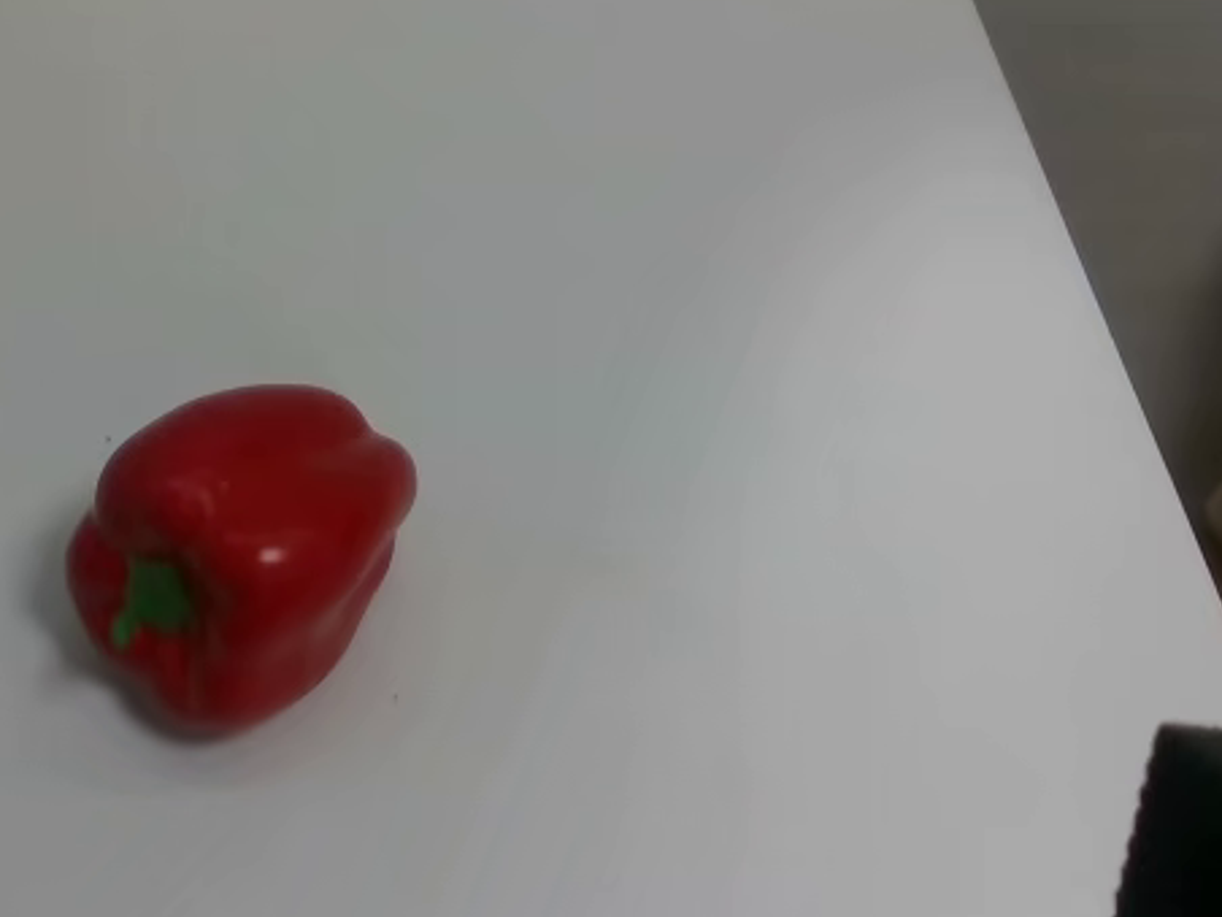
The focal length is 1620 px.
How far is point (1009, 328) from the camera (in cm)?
52.6
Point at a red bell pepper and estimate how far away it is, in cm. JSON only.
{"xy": [233, 547], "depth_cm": 36.7}
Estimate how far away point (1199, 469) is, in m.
1.065
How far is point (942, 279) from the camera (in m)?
0.540
